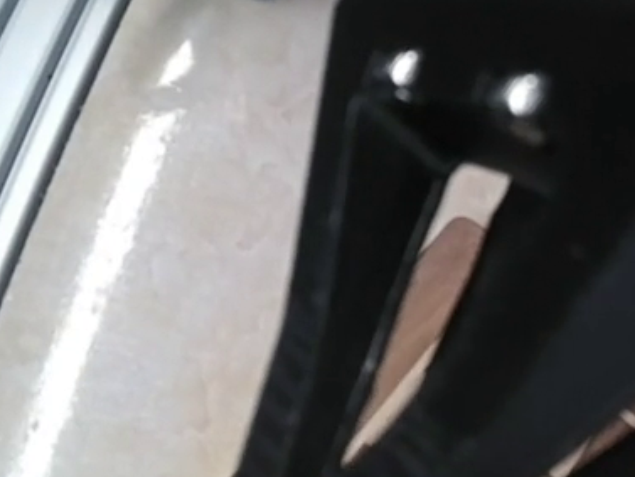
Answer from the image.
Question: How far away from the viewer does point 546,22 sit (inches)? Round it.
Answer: Roughly 3 inches from the viewpoint.

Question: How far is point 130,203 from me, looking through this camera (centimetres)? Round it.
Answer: 32 centimetres.

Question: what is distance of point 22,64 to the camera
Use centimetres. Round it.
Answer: It's about 34 centimetres away.

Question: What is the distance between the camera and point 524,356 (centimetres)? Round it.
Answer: About 7 centimetres from the camera.

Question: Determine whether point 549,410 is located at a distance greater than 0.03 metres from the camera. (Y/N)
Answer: Y

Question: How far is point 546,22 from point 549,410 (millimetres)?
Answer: Around 33 millimetres, point to point.

